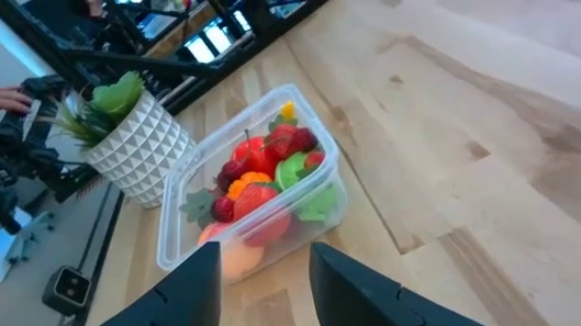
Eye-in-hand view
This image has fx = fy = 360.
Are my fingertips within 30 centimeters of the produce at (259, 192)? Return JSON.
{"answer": true}
